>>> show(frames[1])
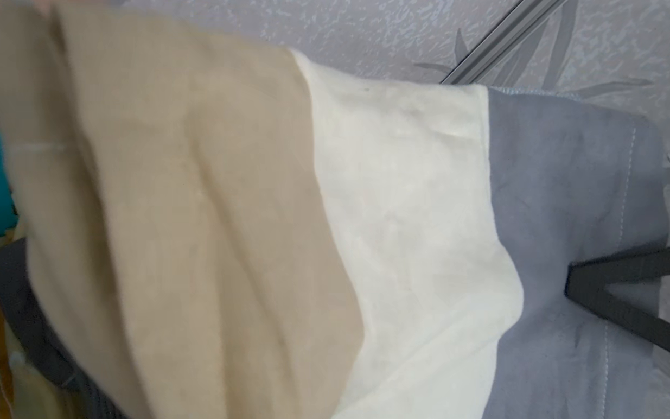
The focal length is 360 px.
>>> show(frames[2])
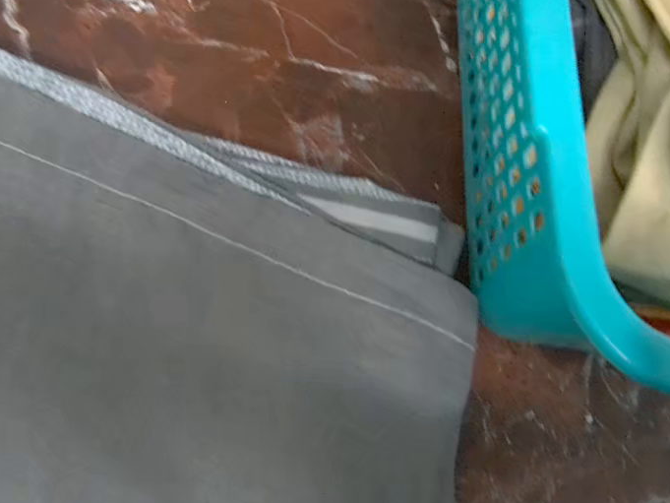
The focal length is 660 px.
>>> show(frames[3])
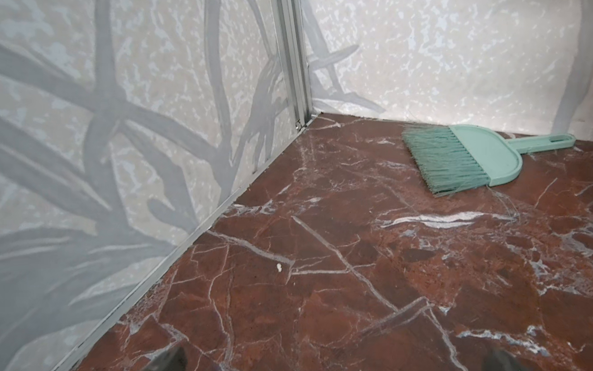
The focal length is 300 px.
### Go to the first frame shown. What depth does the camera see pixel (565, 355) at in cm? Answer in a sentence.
The camera is separated from pixel (565, 355) by 19.9 cm.

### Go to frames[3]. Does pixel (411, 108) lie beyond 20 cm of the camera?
Yes

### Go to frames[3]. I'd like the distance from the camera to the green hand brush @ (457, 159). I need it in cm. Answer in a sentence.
The distance from the camera to the green hand brush @ (457, 159) comes out to 33.5 cm.

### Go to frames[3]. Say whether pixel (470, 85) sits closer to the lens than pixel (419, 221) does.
No

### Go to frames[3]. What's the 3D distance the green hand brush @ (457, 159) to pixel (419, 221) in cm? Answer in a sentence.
In the real scene, the green hand brush @ (457, 159) and pixel (419, 221) are separated by 10.4 cm, point to point.

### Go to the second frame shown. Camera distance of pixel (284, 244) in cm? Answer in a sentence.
The camera is separated from pixel (284, 244) by 26.3 cm.

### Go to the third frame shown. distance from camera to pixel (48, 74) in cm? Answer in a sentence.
Looking through the camera, pixel (48, 74) is about 26.0 cm away.

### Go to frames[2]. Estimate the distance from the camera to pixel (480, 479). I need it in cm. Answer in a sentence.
The depth of pixel (480, 479) is 26.9 cm.

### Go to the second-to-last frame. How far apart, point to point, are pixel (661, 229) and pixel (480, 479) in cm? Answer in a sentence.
The distance of pixel (661, 229) from pixel (480, 479) is about 10.9 cm.

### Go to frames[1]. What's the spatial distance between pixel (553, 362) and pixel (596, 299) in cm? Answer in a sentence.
The distance separating pixel (553, 362) and pixel (596, 299) is roughly 3.5 cm.

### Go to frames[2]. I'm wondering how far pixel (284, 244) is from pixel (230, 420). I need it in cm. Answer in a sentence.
distance from pixel (230, 420) to pixel (284, 244) is roughly 6.6 cm

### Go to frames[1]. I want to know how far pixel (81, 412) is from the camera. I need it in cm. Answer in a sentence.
From where the picture was taken, pixel (81, 412) is about 15.0 cm away.

